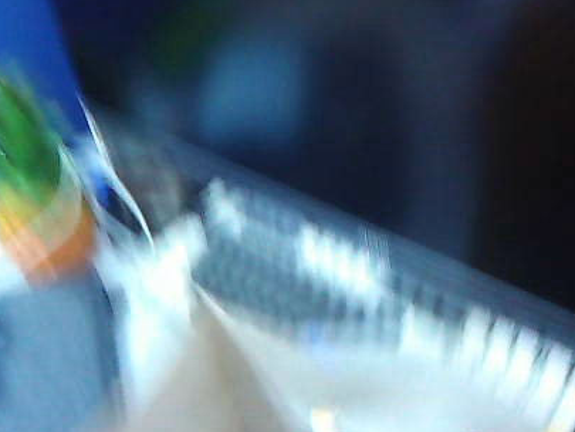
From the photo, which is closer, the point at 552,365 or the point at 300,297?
the point at 552,365

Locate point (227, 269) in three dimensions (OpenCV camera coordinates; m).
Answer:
(-0.057, 0.051, 0.620)

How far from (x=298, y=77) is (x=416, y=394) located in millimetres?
266

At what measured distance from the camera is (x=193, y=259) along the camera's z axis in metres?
0.643

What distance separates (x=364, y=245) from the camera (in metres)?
0.446

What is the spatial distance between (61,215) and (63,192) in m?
0.022

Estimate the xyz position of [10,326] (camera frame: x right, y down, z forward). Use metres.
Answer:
(-0.264, 0.105, 0.615)

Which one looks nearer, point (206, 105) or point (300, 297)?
point (206, 105)

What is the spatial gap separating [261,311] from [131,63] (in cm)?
24.1

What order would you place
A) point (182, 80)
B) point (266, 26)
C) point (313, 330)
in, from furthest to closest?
point (313, 330), point (182, 80), point (266, 26)

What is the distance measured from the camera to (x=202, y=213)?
0.686m

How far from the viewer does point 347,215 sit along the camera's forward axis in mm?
437

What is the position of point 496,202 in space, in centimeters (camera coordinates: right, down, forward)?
(11.0, -0.7, 34.5)

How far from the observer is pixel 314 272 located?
599mm

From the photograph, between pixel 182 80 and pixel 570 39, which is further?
pixel 182 80

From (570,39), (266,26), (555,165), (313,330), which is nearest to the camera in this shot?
(570,39)

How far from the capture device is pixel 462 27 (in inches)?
11.47

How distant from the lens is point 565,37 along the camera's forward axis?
26.4cm

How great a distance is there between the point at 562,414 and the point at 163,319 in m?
0.360

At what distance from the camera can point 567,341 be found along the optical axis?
374mm

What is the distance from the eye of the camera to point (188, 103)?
47.2cm

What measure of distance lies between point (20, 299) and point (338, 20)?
0.461m
